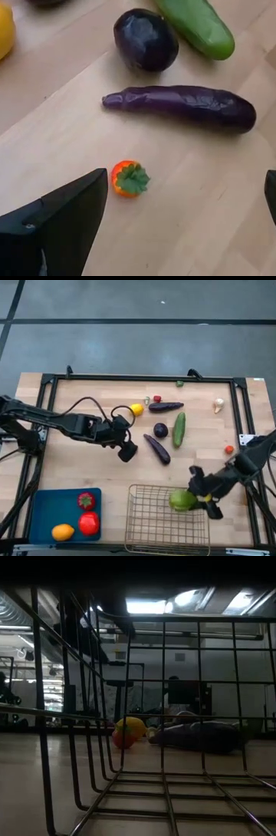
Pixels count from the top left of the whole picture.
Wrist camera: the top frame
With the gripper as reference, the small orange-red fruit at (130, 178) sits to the left.
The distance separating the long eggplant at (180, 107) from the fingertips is 5.9 inches.
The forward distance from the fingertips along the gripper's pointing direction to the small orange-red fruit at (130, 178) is 3.8 inches.
